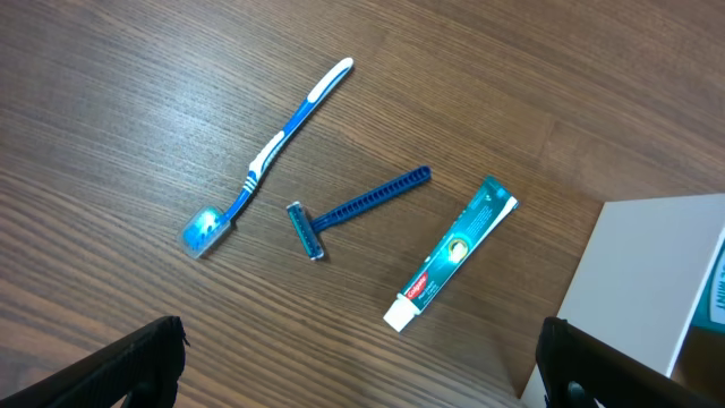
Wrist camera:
Suppose the arm on whichever side of the frame is closer handles the toothpaste. Is that the left-side arm?
No.
To slide the toothpaste to the nearest side edge of the photo, which way should it move, right or left?
Right.
